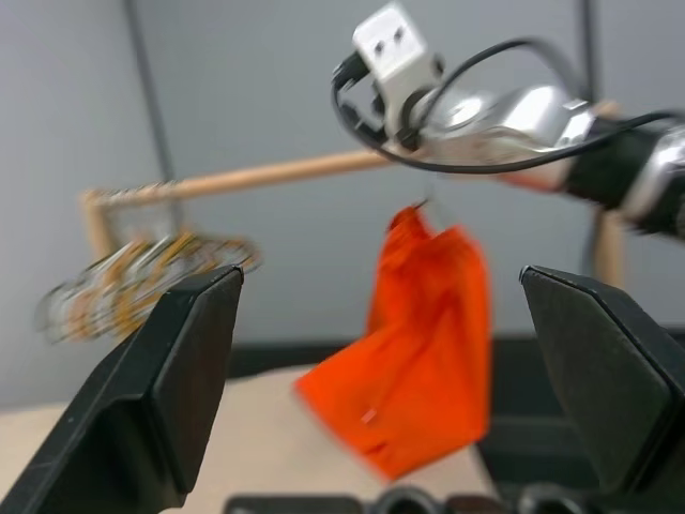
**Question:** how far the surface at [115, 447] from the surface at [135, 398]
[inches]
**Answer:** 0.3

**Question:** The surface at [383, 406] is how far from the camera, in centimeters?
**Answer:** 50.9

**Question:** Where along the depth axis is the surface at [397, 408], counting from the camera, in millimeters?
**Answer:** 500

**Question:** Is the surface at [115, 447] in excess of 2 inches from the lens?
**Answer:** Yep.

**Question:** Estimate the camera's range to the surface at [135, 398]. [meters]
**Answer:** 0.061

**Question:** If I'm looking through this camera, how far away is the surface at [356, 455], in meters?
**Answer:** 0.437

